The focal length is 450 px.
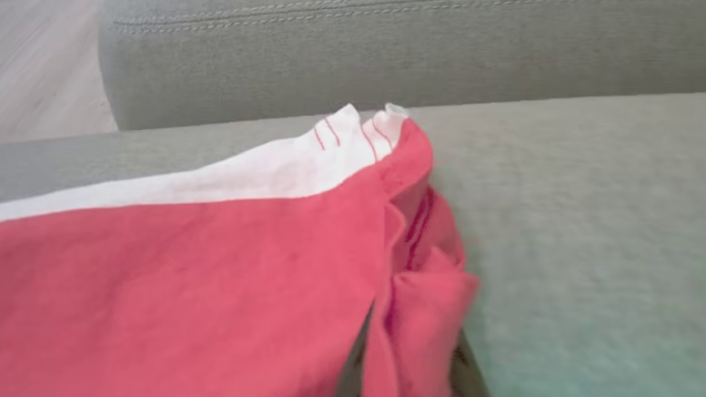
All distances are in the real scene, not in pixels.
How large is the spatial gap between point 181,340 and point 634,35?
1.024 feet

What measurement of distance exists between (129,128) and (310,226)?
1.030 ft

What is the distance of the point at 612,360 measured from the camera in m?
0.09

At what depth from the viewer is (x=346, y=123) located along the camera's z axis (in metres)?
0.17

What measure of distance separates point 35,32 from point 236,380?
56.18 inches

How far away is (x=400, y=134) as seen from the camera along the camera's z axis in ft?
0.51

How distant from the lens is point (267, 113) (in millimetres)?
356

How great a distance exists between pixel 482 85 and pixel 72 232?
25.6 centimetres

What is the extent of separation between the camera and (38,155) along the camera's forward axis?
0.742 ft

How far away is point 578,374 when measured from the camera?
88 mm

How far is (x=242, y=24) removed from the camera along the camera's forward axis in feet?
1.12

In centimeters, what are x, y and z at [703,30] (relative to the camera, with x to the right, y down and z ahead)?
(22.3, -10.8, 27.4)

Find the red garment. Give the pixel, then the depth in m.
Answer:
(94,335), 0.127 m

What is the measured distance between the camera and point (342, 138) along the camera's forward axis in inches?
6.52

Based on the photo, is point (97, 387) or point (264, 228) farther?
point (264, 228)

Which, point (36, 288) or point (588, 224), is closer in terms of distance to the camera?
point (588, 224)

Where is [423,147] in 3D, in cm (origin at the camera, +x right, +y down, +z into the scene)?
(2.2, -1.6, 14.3)

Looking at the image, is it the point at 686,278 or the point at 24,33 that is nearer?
the point at 686,278
